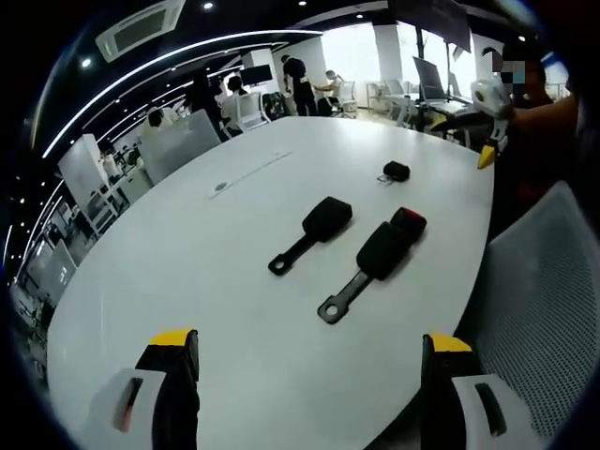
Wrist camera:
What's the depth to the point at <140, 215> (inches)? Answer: approximately 22.6 in
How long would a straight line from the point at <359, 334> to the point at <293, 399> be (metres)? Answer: approximately 0.108 m
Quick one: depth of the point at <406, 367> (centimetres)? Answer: approximately 16.7 cm
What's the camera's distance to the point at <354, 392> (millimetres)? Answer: approximately 162 mm
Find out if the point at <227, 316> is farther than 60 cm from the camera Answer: no
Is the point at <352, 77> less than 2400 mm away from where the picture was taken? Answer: no
